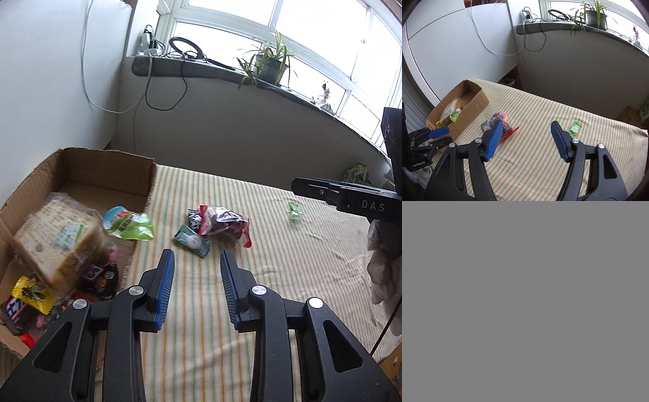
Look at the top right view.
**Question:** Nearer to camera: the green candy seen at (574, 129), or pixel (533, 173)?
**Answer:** pixel (533, 173)

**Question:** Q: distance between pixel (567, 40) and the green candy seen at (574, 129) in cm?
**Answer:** 46.8cm

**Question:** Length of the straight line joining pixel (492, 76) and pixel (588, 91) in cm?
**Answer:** 64.7cm

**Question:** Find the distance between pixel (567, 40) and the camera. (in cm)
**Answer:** 42.3cm

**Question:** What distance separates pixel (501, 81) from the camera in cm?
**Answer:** 80.9cm

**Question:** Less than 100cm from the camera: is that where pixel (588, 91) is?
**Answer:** yes

